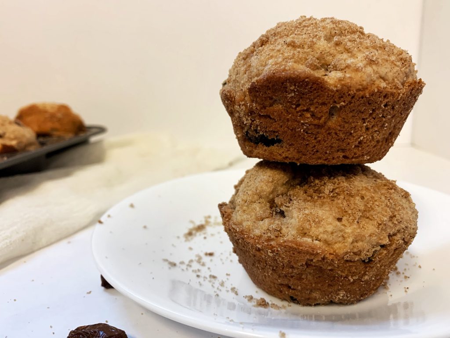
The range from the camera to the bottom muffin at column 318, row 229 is 20.9 cm.
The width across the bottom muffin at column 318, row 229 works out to 8.1 cm.
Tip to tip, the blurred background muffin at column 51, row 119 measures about 6.1 cm.
